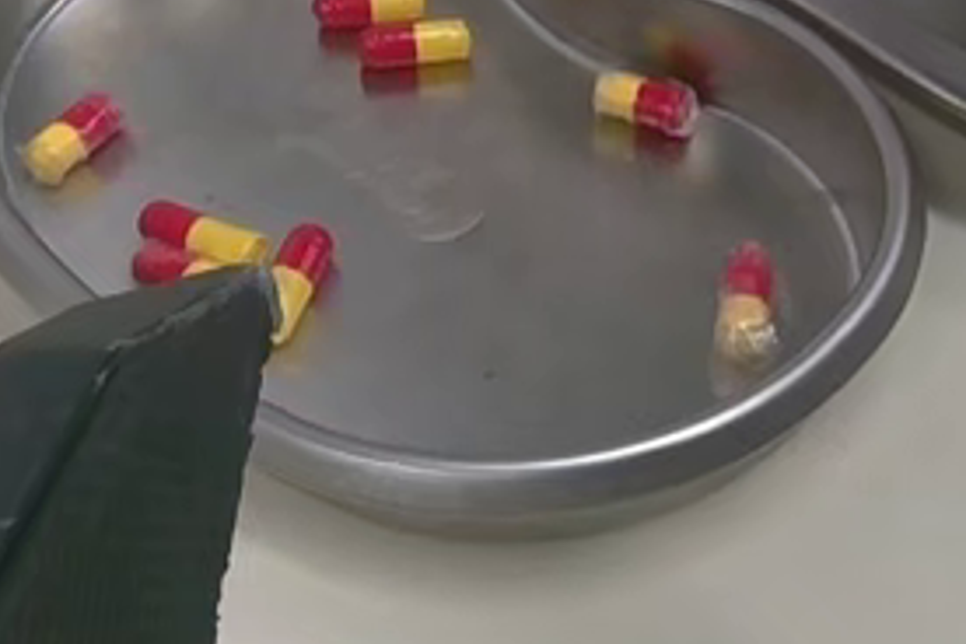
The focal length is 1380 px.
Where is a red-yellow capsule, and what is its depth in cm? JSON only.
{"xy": [89, 120], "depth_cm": 23.1}
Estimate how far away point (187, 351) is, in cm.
8.6
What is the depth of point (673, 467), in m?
0.17
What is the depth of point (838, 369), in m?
0.18
